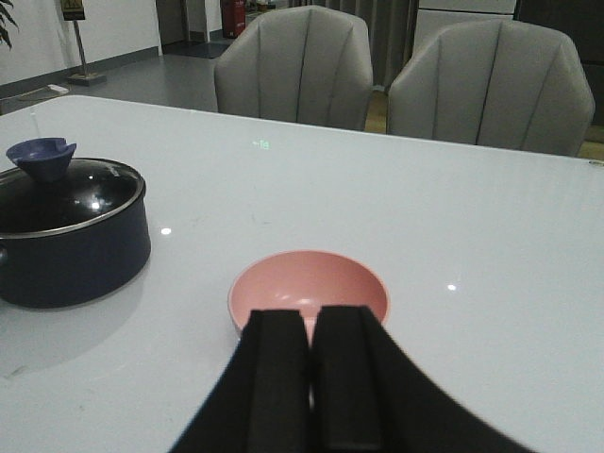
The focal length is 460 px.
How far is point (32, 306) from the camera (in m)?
0.451
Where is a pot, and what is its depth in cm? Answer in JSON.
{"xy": [74, 231], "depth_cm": 41.5}
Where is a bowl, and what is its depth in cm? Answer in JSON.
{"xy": [303, 280], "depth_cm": 44.1}
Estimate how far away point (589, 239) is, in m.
0.581
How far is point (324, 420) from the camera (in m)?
0.081
